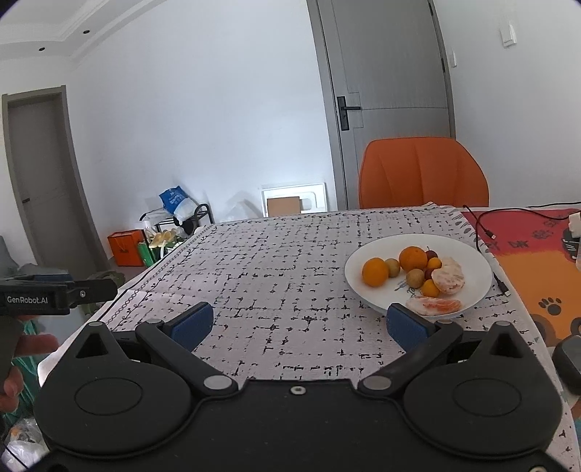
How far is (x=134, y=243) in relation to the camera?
86.76 inches

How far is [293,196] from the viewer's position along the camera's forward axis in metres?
1.913

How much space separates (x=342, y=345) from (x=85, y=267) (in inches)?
115.70

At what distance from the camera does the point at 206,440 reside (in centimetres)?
3.8

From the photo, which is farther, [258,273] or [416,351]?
[258,273]

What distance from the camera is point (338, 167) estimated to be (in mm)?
1797

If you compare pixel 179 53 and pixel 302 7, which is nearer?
pixel 302 7

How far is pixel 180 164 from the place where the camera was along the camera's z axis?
6.564 feet

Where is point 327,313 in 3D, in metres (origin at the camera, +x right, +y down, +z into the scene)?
(0.037, 0.095, 0.339)

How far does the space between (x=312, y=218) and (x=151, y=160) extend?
6.470ft

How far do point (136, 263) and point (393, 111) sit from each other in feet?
8.363

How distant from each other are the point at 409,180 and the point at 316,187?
1.061 m

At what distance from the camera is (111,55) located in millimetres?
1611

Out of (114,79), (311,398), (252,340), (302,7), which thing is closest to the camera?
(311,398)

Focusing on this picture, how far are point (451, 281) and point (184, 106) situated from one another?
2130 millimetres

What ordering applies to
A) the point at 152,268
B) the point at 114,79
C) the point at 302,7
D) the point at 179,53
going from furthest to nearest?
the point at 114,79
the point at 179,53
the point at 302,7
the point at 152,268

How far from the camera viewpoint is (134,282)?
0.489 metres

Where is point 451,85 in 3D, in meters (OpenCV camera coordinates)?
(1.023, -1.030, 1.385)

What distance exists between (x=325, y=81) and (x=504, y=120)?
3.745 feet

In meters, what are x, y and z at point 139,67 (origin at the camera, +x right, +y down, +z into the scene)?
(-1.351, -1.459, 1.659)

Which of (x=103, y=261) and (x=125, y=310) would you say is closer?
(x=125, y=310)

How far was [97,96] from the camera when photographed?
1.791 metres

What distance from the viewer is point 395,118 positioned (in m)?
1.591
